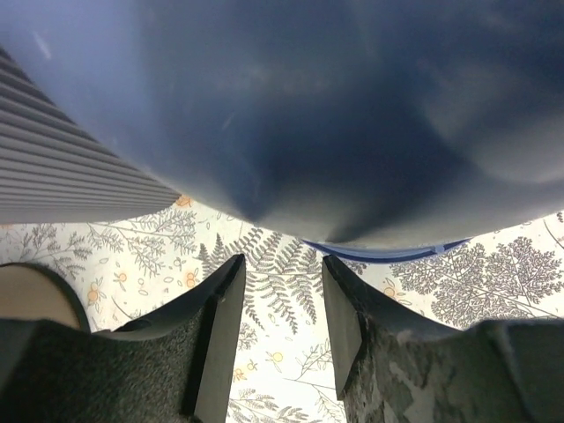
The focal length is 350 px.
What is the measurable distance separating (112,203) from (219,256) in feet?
0.342

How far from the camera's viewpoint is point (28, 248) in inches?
15.22

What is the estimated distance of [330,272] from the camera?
4.91 inches

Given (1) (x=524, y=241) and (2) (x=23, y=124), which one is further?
(1) (x=524, y=241)

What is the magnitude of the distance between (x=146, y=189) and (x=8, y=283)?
17.9 cm

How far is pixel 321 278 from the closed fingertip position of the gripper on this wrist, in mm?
155

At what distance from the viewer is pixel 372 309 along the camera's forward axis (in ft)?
0.282

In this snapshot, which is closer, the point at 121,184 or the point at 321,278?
the point at 121,184

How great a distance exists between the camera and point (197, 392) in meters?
0.073

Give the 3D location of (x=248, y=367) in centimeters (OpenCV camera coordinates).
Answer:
(-3.3, 13.7, 30.8)

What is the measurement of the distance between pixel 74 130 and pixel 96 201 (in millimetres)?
65

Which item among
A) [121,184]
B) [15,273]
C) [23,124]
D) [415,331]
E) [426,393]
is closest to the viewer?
[426,393]

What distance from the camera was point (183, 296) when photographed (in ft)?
0.321

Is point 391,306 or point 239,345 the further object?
point 239,345

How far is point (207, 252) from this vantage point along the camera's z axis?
1.072 feet

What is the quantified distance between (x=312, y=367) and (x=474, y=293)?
5.67 inches

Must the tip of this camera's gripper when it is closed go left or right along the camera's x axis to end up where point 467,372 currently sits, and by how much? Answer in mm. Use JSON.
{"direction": "right", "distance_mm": 21}

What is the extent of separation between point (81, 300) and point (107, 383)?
1.245ft

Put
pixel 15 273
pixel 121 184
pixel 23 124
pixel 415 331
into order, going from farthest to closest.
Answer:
pixel 15 273
pixel 121 184
pixel 23 124
pixel 415 331

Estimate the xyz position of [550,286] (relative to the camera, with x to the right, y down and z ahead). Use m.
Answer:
(0.195, 0.053, 0.251)

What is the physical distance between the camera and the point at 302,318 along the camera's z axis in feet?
0.978

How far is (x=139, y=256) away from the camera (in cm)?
34.6

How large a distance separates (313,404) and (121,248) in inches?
9.42

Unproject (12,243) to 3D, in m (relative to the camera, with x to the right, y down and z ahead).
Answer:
(-0.314, 0.033, 0.393)

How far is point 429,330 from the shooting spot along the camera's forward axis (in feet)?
0.231

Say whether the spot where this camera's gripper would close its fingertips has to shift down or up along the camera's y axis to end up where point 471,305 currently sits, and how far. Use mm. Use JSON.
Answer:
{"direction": "down", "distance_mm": 51}

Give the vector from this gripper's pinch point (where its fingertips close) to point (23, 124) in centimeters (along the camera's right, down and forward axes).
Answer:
(-12.9, -6.4, 2.0)
